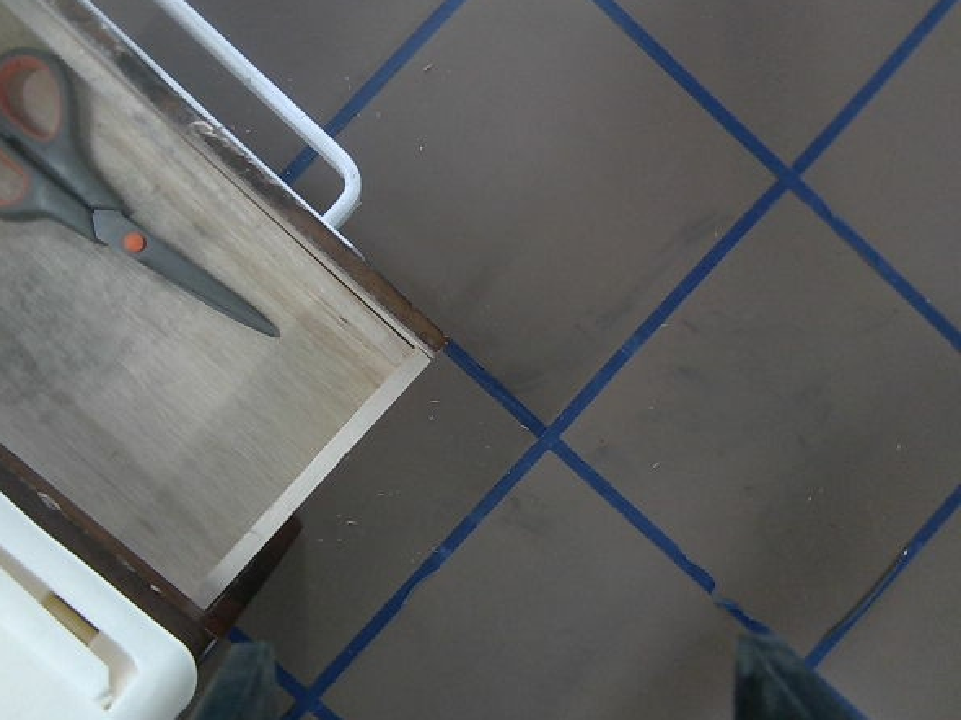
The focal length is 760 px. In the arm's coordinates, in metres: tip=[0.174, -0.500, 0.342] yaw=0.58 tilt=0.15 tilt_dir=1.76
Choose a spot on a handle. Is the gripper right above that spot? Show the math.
Handle: at (28, 90)
Spot straight below the gripper: (438, 487)
Error right in the image: about -0.201 m
Error up in the image: about 0.213 m
Image right, in the arm's axes = (cos(yaw), sin(yaw)) = (cos(0.58), sin(0.58)) = (0.836, 0.548)
Image up, in the arm's axes = (-sin(yaw), cos(yaw)) = (-0.548, 0.836)
Move = error right * image right + error up * image up = -0.201 * (0.836, 0.548) + 0.213 * (-0.548, 0.836) = (-0.285, 0.068) m
Target = tip + move = (0.174, -0.500) + (-0.285, 0.068) = (-0.111, -0.432) m
Length of the move = sqrt((-0.285)^2 + 0.068^2) = 0.293 m
Lined up (within 0.02 m)? 0.293 >= 0.02, so no
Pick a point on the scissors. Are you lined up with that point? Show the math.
Scissors: at (33, 178)
Spot straight below the gripper: (438, 487)
Error right in the image: about -0.195 m
Error up in the image: about 0.167 m
Image right, in the arm's axes = (cos(yaw), sin(yaw)) = (cos(0.58), sin(0.58)) = (0.836, 0.548)
Image up, in the arm's axes = (-sin(yaw), cos(yaw)) = (-0.548, 0.836)
Move = error right * image right + error up * image up = -0.195 * (0.836, 0.548) + 0.167 * (-0.548, 0.836) = (-0.255, 0.033) m
Target = tip + move = (0.174, -0.500) + (-0.255, 0.033) = (-0.081, -0.467) m
Length of the move = sqrt((-0.255)^2 + 0.033^2) = 0.257 m
Lined up (within 0.02 m)? 0.257 >= 0.02, so no
